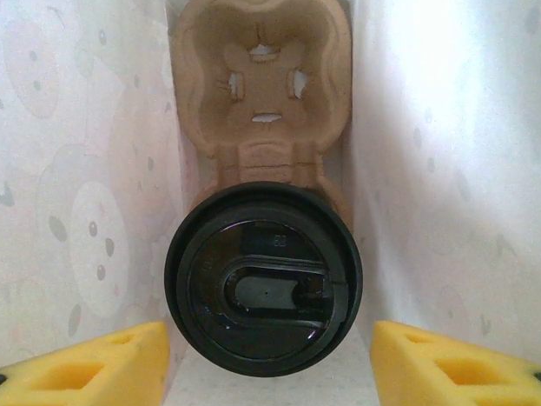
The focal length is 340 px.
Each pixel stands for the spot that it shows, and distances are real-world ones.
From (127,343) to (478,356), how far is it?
76mm

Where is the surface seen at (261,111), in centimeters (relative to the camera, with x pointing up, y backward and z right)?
(6.6, -24.8, -0.6)

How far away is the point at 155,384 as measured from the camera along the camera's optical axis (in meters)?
0.083

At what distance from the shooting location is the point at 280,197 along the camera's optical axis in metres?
0.149

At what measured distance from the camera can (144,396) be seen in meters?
0.077

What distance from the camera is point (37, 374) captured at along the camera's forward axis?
2.52 inches

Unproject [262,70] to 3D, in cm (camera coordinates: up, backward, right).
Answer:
(9.3, -24.2, -0.6)

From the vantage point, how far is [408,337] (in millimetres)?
79

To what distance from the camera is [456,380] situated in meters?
0.072

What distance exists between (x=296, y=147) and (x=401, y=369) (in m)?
0.186

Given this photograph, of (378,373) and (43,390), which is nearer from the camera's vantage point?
(43,390)

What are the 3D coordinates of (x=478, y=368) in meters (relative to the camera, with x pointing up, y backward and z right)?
(-0.034, -0.070, 0.043)

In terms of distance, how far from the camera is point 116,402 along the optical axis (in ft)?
0.208

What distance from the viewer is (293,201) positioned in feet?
0.487

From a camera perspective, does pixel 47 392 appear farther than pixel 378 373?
No

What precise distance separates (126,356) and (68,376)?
1.4cm

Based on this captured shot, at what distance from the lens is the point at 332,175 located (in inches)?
10.15
